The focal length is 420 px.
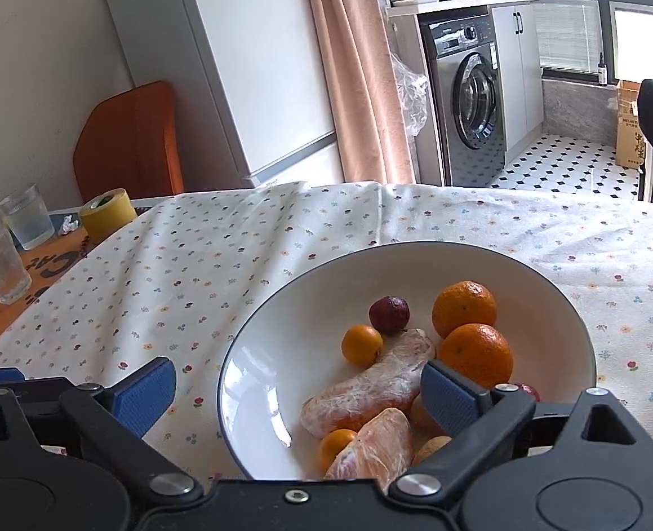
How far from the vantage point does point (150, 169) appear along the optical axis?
107.3 cm

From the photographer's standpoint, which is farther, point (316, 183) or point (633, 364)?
point (316, 183)

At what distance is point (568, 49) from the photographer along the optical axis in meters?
2.069

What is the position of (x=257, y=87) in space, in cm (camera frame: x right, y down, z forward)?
(-17.2, -45.6, 99.6)

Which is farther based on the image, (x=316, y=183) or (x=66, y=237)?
(x=316, y=183)

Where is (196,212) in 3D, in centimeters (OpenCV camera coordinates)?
(-17.3, -7.1, 54.1)

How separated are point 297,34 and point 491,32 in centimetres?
118.8

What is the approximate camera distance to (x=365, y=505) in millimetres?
53

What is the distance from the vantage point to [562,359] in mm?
199

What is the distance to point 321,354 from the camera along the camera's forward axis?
0.892 ft

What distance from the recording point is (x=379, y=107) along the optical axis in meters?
1.227

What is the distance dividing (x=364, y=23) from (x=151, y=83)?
0.656 meters

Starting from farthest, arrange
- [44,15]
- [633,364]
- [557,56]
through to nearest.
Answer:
1. [557,56]
2. [44,15]
3. [633,364]

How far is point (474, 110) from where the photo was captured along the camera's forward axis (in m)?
1.701

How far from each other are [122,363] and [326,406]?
17.8 centimetres

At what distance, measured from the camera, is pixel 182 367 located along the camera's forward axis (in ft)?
0.986

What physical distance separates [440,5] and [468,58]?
30.8 centimetres

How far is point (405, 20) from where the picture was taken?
133.1 centimetres

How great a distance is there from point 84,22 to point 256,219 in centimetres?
117.3

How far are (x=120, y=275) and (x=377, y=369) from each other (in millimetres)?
333

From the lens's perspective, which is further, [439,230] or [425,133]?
[425,133]

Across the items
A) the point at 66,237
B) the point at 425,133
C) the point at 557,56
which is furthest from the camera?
the point at 557,56

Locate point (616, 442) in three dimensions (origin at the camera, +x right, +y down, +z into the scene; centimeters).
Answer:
(6.2, 3.7, 6.8)
